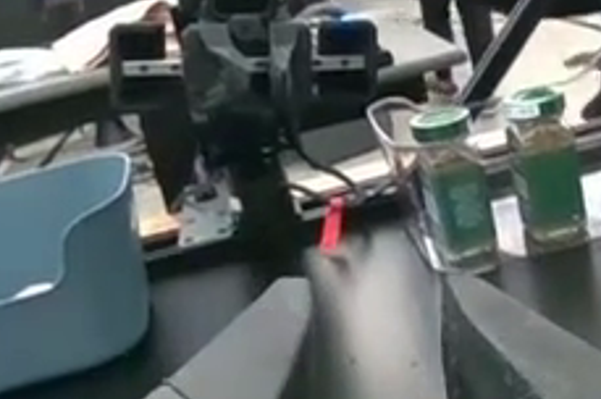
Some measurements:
End to end, the jar @ [547, 182] spans about 115 mm.
From the viewpoint of this photo, the jar @ [547, 182] is 613 mm away.
The span of the jar @ [547, 182] from edge to edge is 47 mm.
